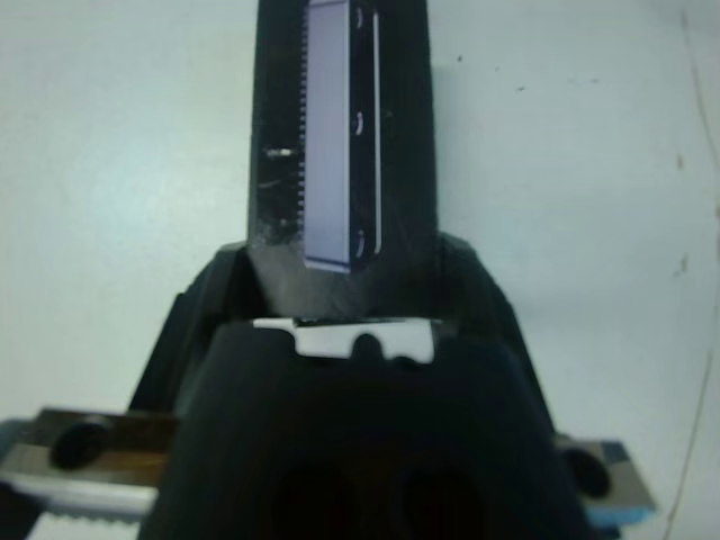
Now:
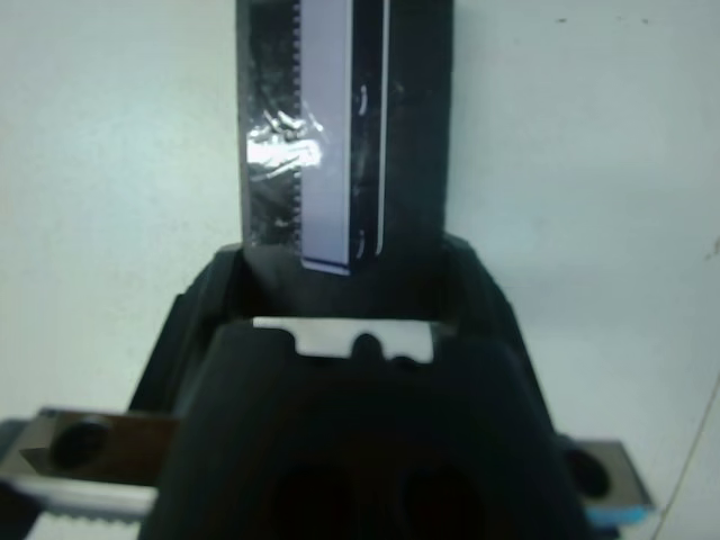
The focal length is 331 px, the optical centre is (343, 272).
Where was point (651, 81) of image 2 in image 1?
[606, 127]
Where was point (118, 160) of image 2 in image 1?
[164, 221]
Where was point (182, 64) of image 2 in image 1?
[216, 142]
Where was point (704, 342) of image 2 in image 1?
[686, 349]
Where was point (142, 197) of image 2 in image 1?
[184, 250]
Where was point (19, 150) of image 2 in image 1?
[80, 216]
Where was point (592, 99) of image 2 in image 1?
[555, 147]
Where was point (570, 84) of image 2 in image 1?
[535, 137]
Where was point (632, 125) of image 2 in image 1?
[593, 165]
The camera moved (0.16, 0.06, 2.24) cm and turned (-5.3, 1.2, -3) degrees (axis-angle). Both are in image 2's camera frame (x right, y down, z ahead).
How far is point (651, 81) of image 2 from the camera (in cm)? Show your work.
Same point in image 1: (606, 127)
Lens distortion: too large to triangulate
Depth by eye ≈ 12.8 cm
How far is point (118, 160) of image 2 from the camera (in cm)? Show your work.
Same point in image 1: (164, 221)
Lens distortion: small
With the camera's turn undone = (164, 221) rotated by (5.3, -1.2, 3) degrees = (155, 178)
Shift in x = 155 - 118 = 37 px
Pixels from centre = 155 - 343 = -188 px
Depth = (focal length × move right - pixels from centre × move ahead) / shift = (331 × 0.16 - (-188) × 2.24) / 37 = (52.96 - (-421.12)) / 37 = 474.08 / 37 = 12.8 cm
